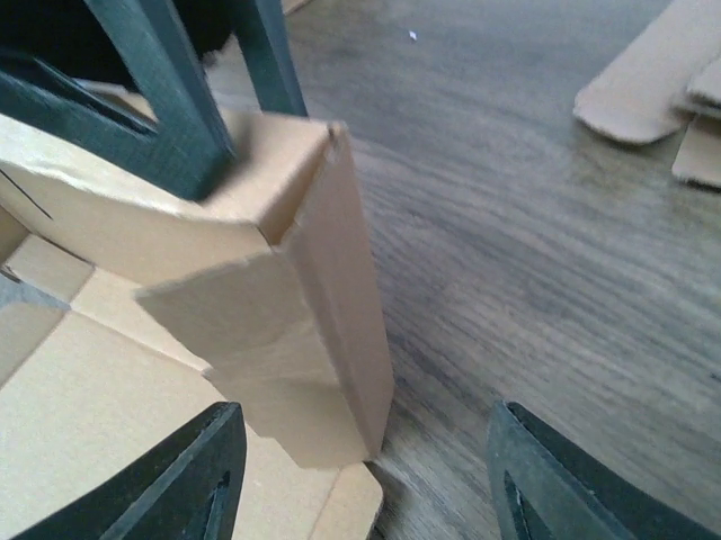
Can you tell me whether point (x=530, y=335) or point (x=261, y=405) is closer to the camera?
point (x=261, y=405)

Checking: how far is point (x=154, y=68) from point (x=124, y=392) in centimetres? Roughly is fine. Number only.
20

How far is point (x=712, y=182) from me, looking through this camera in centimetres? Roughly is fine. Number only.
19

